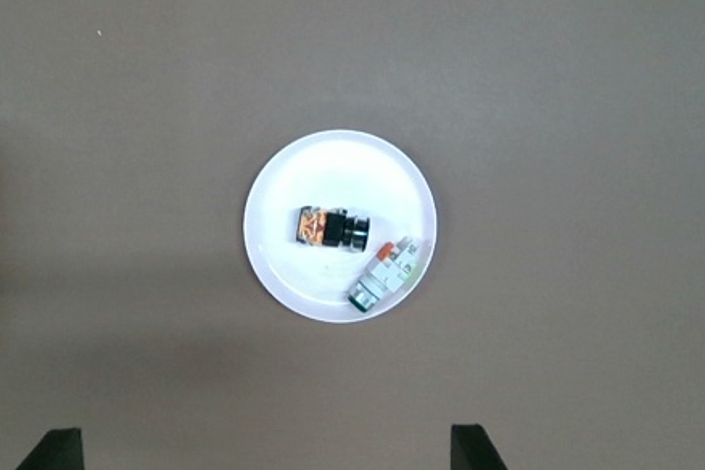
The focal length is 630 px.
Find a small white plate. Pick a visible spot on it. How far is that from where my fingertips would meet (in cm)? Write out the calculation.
Where the fingertips would meet: at (266, 438), depth ~ 16.4 cm
Small white plate: at (353, 169), depth ~ 60.5 cm
Ahead = object depth - fingertip depth = 60.5 - 16.4 = 44.1 cm
Right of the fingertips ~ 5.5 cm
Down from the fingertips ~ -10.0 cm
Straight-line distance = sqrt(ahead**2 + right**2 + down**2) = sqrt(44.1**2 + 5.5**2 + (-10.0)**2) = 45.6 cm
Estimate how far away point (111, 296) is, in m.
0.615
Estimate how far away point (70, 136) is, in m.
0.605
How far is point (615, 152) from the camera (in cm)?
61.0
